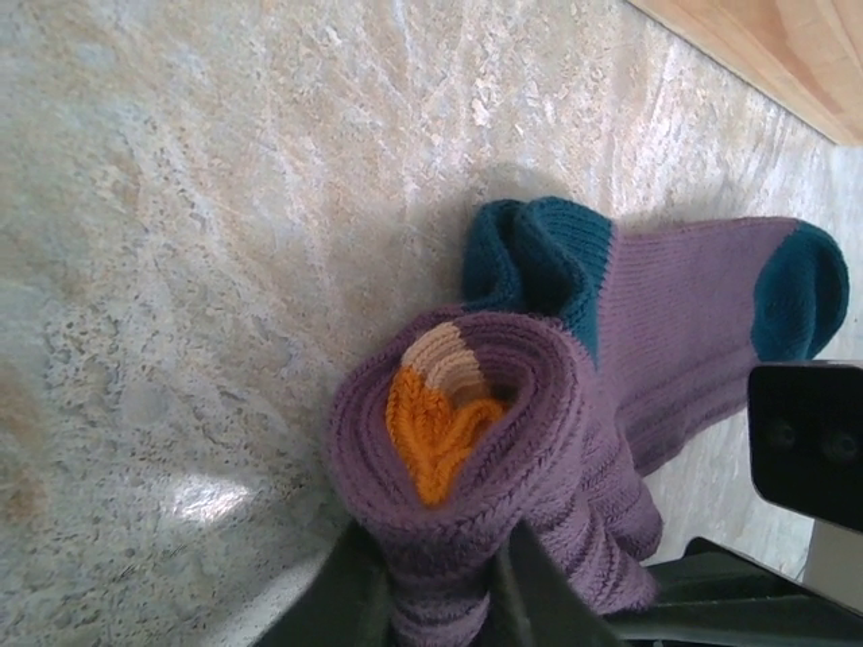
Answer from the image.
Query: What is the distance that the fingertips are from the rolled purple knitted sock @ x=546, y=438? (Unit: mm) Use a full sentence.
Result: Measured from the fingertips, the rolled purple knitted sock @ x=546, y=438 is 31 millimetres away.
